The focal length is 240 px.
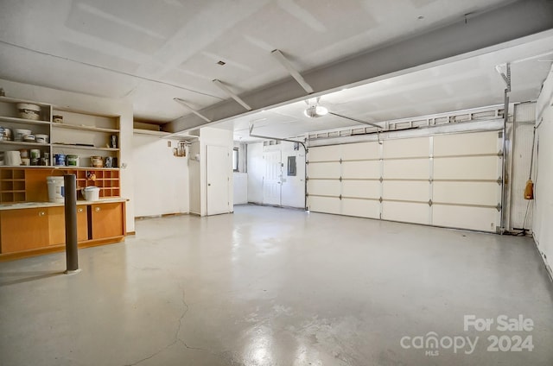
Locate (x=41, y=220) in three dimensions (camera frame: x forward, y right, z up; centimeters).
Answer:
(370, -356, -57)

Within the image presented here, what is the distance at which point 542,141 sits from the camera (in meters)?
4.00

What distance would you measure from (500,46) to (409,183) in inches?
197

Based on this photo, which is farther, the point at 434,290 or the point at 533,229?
the point at 533,229

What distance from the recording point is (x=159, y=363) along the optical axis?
5.30 ft

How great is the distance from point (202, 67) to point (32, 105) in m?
2.95

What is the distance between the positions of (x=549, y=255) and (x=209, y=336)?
4218 millimetres

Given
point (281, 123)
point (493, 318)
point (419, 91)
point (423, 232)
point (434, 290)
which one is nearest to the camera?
point (493, 318)

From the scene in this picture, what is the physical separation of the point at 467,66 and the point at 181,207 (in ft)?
25.0

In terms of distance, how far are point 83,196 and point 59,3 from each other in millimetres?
3359

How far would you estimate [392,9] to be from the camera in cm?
208

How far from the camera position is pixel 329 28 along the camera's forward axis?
236 centimetres

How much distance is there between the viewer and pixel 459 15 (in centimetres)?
210

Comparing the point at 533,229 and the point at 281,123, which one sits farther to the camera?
the point at 281,123

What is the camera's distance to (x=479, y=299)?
252 cm

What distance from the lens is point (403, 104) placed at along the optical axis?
519 cm

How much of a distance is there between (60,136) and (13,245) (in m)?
1.94

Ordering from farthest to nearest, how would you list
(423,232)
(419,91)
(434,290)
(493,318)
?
(423,232), (419,91), (434,290), (493,318)

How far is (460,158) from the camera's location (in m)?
5.74

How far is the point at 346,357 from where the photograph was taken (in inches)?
66.6

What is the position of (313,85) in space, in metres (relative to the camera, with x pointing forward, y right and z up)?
(3.20, 0.48, 1.27)

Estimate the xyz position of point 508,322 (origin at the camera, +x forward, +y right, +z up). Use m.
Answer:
(2.12, 2.01, -1.21)

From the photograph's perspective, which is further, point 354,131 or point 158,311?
point 354,131
